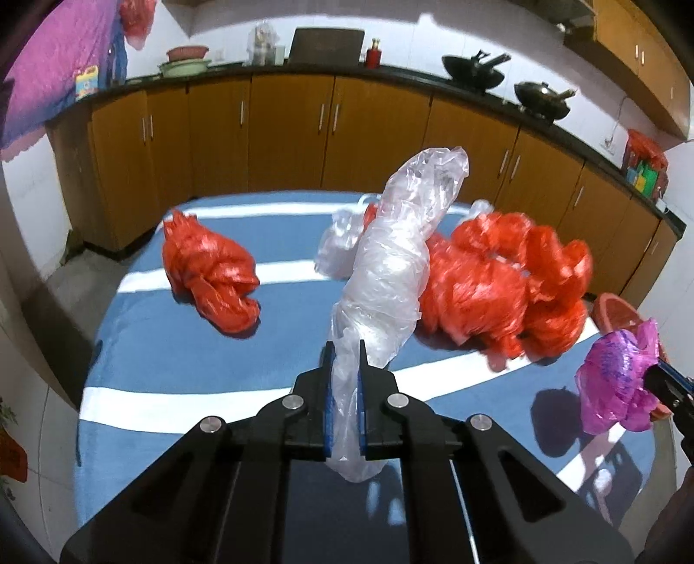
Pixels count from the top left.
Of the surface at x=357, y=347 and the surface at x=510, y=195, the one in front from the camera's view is the surface at x=357, y=347.
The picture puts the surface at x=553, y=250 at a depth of 162 millimeters.
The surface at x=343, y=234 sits 237 millimeters from the camera.
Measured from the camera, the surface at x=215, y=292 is 178 millimeters away.
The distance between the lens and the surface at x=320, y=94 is 874 millimeters.
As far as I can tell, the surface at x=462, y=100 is 776 millimeters from the camera.
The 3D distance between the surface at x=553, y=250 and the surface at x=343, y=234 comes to 181 millimeters.
